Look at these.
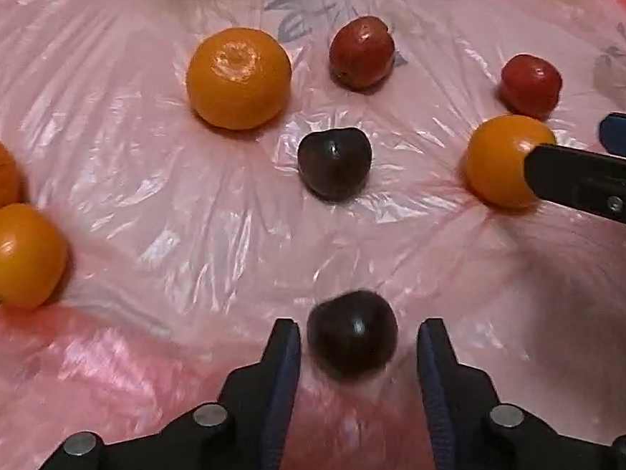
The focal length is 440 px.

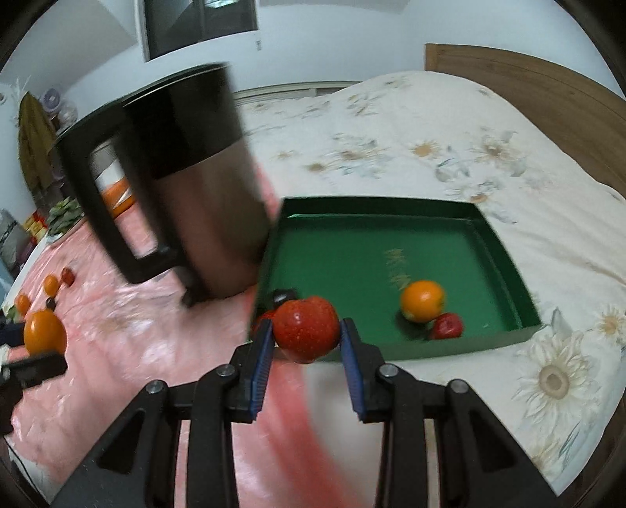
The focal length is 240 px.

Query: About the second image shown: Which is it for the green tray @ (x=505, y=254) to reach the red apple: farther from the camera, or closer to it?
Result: closer
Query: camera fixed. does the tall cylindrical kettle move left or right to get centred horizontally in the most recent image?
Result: right
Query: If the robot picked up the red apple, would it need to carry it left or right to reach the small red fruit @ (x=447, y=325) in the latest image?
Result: right
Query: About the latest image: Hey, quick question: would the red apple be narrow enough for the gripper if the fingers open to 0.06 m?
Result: yes
